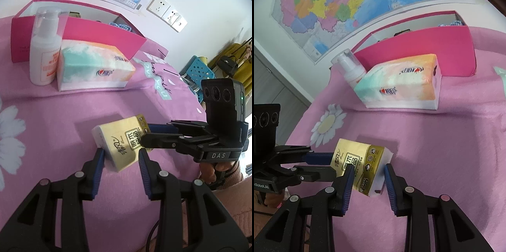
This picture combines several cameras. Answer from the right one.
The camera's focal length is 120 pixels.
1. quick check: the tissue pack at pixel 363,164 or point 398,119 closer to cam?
The closer one is the tissue pack at pixel 363,164.
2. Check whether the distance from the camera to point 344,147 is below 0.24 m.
yes
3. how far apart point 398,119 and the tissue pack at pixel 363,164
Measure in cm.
Around 8.7 cm, point to point.
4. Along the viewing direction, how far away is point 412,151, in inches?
Its depth is about 5.3 in.
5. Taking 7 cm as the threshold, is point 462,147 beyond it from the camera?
yes
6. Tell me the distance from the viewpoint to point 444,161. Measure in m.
0.110 m.
